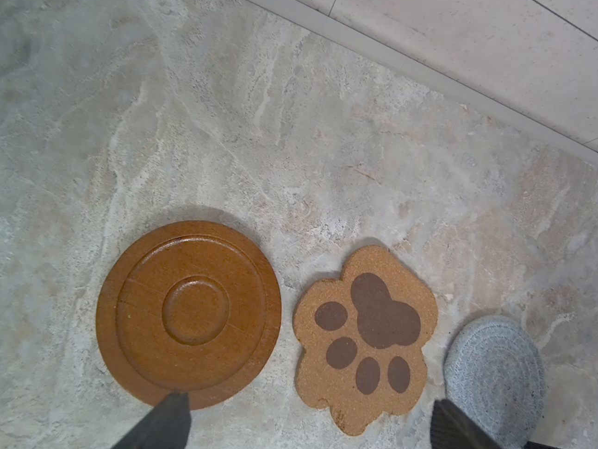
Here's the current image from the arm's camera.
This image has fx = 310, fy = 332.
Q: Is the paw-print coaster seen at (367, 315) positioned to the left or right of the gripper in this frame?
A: right
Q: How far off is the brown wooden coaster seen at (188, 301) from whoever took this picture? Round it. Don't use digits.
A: twenty centimetres
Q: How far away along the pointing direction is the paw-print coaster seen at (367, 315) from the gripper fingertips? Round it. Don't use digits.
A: twelve centimetres
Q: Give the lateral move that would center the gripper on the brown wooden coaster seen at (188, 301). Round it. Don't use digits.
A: left eight centimetres
